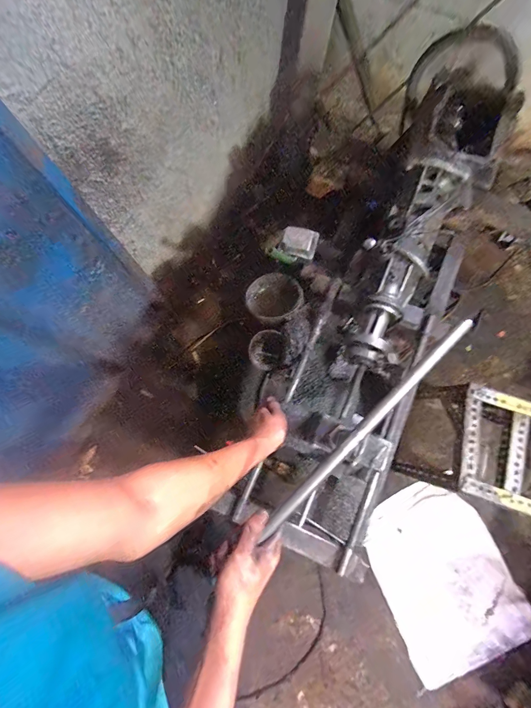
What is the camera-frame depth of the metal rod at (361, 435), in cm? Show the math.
Opposite edges: (469, 319), (259, 539)
Actual size across the view ≈ 40.9 cm
Size in pixels = √((469 − 259)² + (539 − 319)²) = 304 px
Focal length ≈ 330 px
Depth = focal length × actual size / size in pixels = 330 × 40.9 / 304 = 44.4 cm
